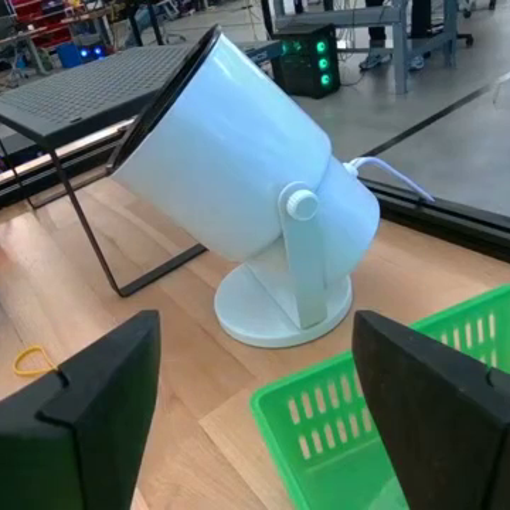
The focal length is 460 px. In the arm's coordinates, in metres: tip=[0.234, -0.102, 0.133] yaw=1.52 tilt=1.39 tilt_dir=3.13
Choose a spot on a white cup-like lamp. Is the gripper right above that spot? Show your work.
White cup-like lamp: at (250, 169)
Going straight down, the gripper lands: below the picture
Error right in the picture ≈ 0.002 m
Error up in the picture ≈ 0.144 m
Picture right, in the arm's axes = (cos(yaw), sin(yaw)) = (cos(1.52), sin(1.52)) = (0.051, 0.999)
Picture up, in the arm's axes = (-sin(yaw), cos(yaw)) = (-0.999, 0.051)
Move = error right × picture right + error up × picture up = 0.002 × (0.051, 0.999) + 0.144 × (-0.999, 0.051) = (-0.144, 0.009) m
New position = tip + move = (0.234, -0.102) + (-0.144, 0.009) = (0.090, -0.093) m
Length of the move = √((-0.144)² + 0.009²) = 0.144 m
Lined up (within 0.02 m)? 0.144 ≥ 0.02, so no
